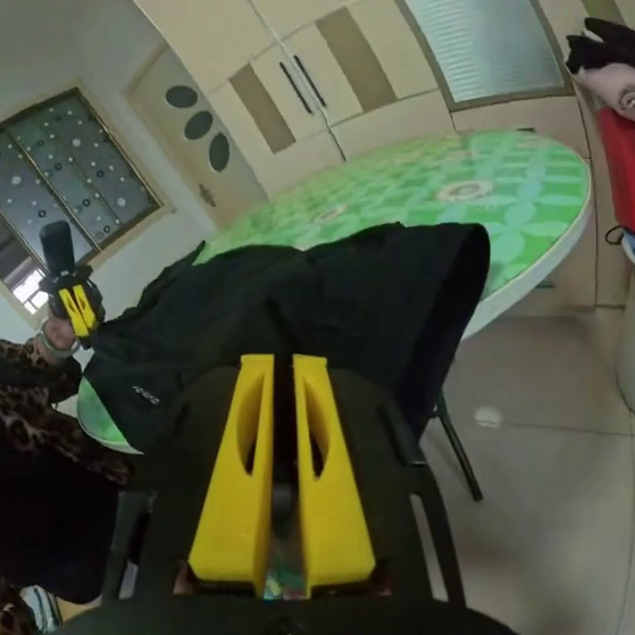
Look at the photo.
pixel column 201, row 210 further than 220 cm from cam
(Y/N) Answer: Y
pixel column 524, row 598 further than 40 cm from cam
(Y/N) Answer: Y
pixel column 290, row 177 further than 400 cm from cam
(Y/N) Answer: N
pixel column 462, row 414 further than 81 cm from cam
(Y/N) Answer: Y
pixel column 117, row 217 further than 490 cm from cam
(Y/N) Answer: N
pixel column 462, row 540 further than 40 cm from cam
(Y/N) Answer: Y
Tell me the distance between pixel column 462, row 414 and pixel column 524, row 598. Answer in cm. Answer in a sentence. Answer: That's roughly 73.2 cm.
